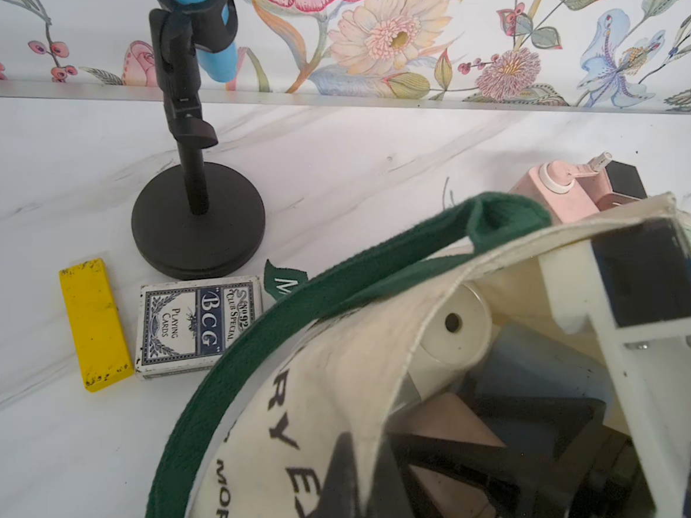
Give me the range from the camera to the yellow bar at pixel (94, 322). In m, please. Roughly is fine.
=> about 0.29 m
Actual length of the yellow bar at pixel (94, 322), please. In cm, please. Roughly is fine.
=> about 9 cm
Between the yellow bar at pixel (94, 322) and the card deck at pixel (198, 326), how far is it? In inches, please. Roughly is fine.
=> about 3 in
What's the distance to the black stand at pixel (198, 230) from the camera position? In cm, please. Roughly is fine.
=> about 34 cm
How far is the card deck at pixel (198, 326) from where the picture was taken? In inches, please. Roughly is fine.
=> about 12 in
